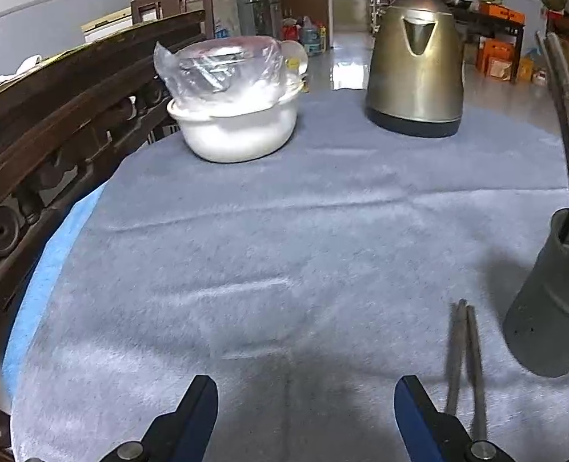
Between point (x=197, y=367) and point (x=402, y=60), the lens is nearest to point (x=197, y=367).
The estimated depth of point (x=560, y=267) from the camera is 6.2 inches.
From the camera's viewpoint, the farther of point (x=437, y=425) and point (x=340, y=180) is point (x=340, y=180).
From the viewpoint of this photo, point (x=457, y=85) is 17.6 inches away.
The estimated depth of point (x=440, y=20) from the camera is 15.4 inches.
